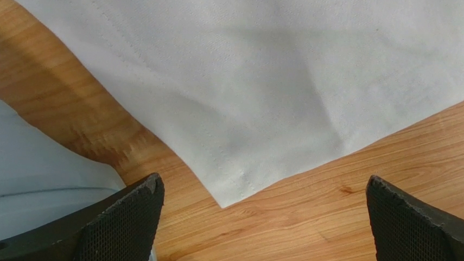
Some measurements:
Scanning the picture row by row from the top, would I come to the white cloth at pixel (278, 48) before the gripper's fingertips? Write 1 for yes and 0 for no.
1
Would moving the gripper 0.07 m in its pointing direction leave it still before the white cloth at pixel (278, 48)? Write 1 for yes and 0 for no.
0
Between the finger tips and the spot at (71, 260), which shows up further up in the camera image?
the finger tips
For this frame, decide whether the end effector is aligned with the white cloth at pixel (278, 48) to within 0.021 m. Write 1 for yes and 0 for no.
0
